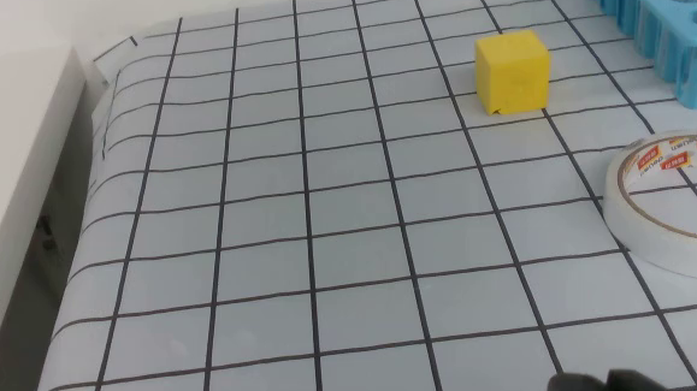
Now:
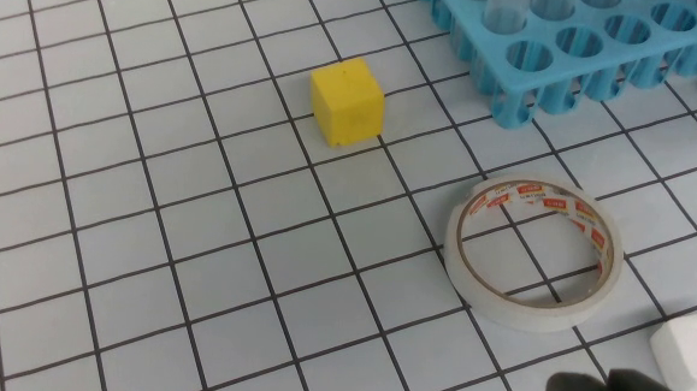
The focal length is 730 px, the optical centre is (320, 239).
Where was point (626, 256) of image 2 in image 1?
out of view
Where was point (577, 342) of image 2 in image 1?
out of view
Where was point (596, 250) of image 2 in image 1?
out of view
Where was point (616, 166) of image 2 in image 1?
out of view
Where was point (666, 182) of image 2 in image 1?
out of view
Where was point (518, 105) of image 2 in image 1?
out of view
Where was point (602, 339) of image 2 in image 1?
out of view
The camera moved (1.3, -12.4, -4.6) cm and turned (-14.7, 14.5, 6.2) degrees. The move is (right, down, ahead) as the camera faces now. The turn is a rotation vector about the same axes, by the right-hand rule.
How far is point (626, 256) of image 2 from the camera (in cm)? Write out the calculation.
Match in image 1: out of view, so can't triangulate
Depth ≈ 41.7 cm
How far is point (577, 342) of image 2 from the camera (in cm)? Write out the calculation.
Match in image 1: out of view, so can't triangulate
Depth ≈ 38.7 cm
